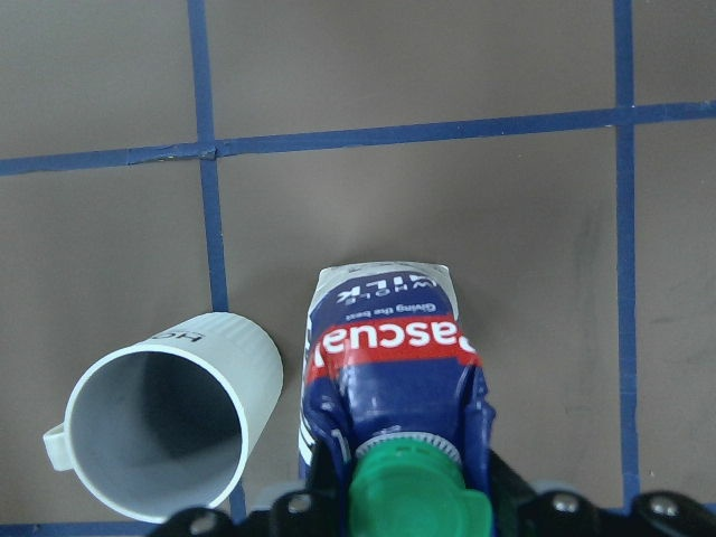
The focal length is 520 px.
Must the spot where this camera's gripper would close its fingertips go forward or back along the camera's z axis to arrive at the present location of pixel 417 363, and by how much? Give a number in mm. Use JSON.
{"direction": "back", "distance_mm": 22}

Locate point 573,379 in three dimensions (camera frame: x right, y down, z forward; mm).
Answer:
(127, 67, 311)

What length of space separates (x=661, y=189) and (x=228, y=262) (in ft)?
0.84

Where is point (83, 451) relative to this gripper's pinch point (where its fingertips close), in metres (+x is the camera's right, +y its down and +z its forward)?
(-0.138, 0.026, 0.076)

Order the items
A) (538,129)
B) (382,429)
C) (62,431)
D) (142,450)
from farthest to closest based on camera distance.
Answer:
(538,129) > (142,450) > (62,431) > (382,429)

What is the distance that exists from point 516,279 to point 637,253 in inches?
2.76

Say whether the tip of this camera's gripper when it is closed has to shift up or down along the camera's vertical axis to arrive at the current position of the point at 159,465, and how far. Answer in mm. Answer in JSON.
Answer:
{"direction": "down", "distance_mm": 45}

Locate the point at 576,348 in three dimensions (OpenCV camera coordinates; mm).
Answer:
(128, 47, 309)

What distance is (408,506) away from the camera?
0.12 metres

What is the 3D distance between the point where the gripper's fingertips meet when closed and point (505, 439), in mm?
181

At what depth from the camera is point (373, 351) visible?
0.469ft

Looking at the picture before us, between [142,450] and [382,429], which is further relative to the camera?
[142,450]

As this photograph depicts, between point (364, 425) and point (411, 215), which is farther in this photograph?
point (411, 215)

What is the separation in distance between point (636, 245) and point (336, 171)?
17.9cm

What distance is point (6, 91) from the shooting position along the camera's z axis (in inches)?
12.41

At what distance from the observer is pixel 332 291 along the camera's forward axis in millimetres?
189

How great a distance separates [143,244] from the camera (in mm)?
320

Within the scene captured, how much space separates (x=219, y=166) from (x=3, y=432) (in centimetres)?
22.9

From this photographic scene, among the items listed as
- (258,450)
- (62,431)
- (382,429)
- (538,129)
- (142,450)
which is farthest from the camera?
(258,450)

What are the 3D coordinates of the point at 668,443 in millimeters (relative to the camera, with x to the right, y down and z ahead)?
(185, 105, 311)

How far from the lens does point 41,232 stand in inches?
12.73

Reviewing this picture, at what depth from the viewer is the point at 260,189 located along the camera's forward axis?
1.022 ft

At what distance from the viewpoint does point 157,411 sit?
0.30 m

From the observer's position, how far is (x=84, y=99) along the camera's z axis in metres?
0.31

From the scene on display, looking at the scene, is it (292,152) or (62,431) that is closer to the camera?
(62,431)

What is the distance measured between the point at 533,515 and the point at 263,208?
0.24m

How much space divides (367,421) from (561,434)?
225 mm
